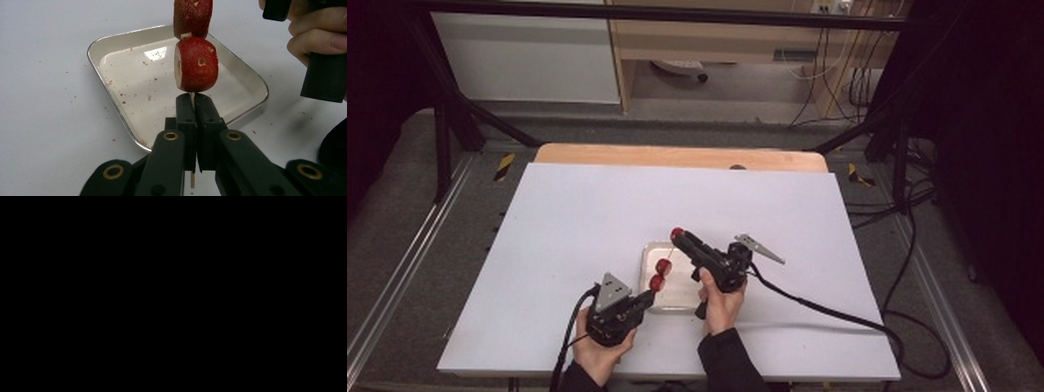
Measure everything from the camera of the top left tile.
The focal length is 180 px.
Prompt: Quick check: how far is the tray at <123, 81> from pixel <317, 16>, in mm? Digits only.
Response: 167

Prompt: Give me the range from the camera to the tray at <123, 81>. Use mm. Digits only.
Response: 178

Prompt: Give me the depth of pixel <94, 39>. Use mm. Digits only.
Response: 218

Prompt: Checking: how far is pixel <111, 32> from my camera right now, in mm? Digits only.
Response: 233

